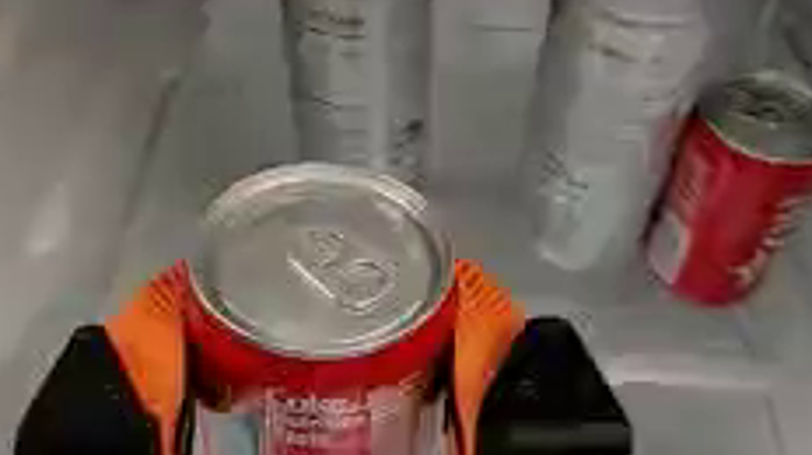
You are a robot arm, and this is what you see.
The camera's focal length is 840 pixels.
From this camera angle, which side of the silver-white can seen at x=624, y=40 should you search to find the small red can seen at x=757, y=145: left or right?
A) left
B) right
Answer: B
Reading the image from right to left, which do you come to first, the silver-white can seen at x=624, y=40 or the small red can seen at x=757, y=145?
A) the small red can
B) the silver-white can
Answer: A
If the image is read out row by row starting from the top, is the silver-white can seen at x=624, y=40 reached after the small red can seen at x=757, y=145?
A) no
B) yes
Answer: A
